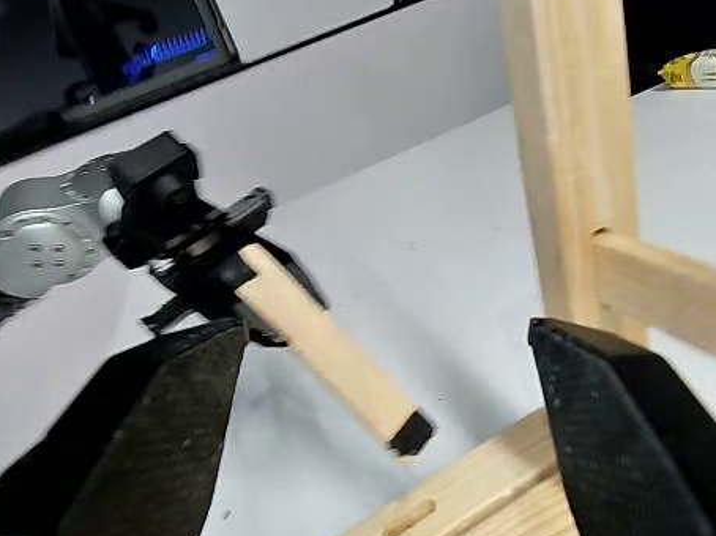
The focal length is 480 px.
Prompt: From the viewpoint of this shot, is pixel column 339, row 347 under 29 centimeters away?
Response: yep

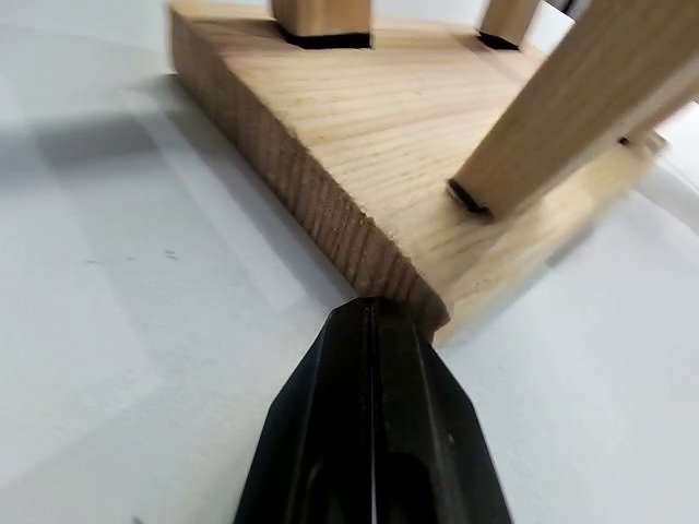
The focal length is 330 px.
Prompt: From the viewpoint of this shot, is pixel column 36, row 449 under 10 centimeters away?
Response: yep

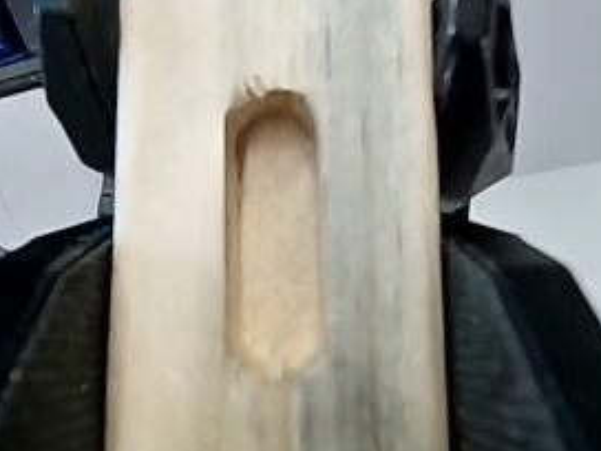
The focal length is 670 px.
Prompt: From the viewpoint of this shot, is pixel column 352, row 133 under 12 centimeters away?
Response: yep

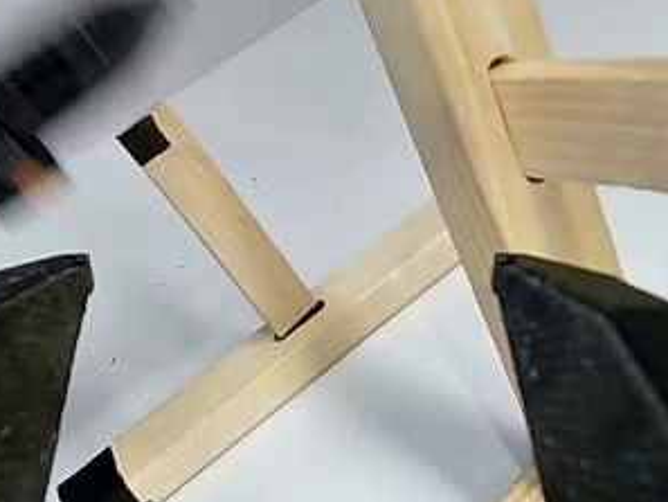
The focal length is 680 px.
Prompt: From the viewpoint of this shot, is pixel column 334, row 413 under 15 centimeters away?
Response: nope

